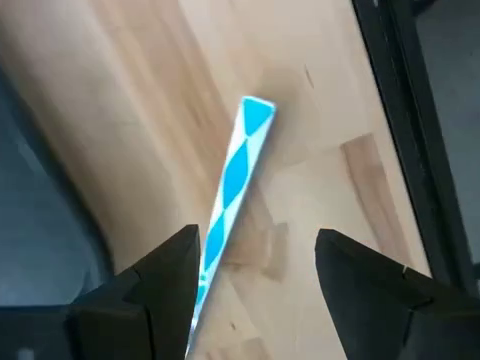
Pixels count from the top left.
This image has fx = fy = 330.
How far laterally do the gripper fingers have to travel to be aligned with the utensil handle at pixel (x=231, y=195)? Reply in plain English. In the left-right direction, the utensil handle at pixel (x=231, y=195) is displaced from the claw by 0.01 m left.
How far in the gripper's pointing direction does the utensil handle at pixel (x=231, y=195) lie beyond the fingertips? Reply in plain English. The forward offset of the utensil handle at pixel (x=231, y=195) from the gripper's fingertips along the approach axis is 0.04 m.
